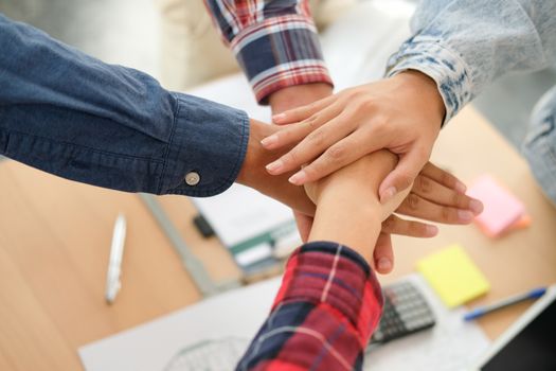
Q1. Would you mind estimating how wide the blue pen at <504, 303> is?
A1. About 0.01 metres across.

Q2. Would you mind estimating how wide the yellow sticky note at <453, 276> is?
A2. About 0.09 metres across.

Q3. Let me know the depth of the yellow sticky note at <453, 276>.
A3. Roughly 1.19 metres.

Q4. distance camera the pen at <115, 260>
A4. Around 1.13 metres.

